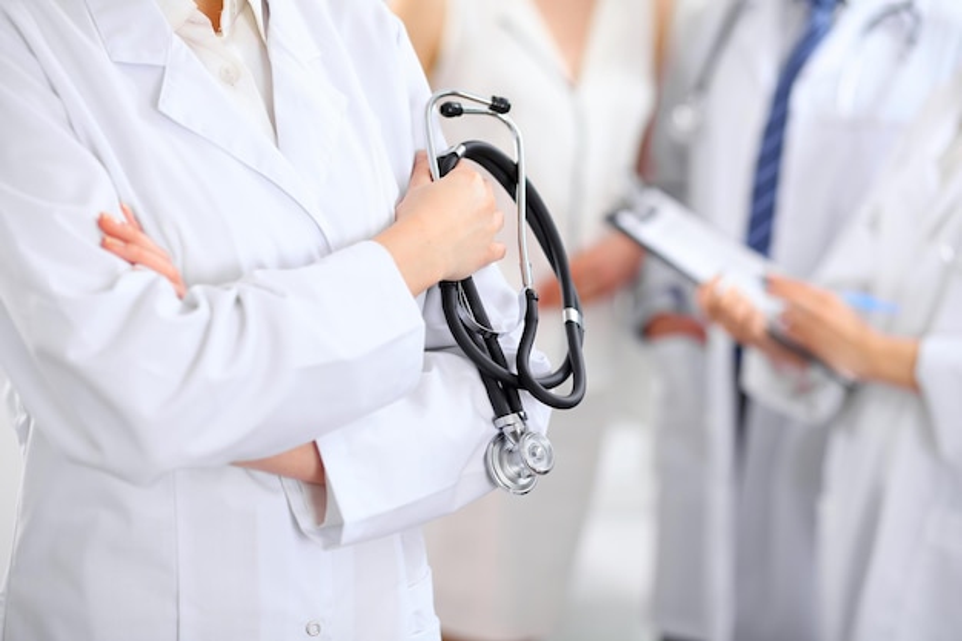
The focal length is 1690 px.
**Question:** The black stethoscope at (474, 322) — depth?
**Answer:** 115 centimetres

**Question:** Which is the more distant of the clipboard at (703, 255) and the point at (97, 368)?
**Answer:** The clipboard at (703, 255)

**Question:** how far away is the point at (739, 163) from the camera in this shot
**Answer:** 195 centimetres

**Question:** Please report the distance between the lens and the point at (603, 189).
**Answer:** 190 centimetres

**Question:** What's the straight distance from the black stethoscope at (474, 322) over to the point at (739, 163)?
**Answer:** 88 centimetres

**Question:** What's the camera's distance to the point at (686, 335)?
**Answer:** 207 centimetres

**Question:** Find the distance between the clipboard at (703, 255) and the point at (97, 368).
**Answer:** 92 centimetres

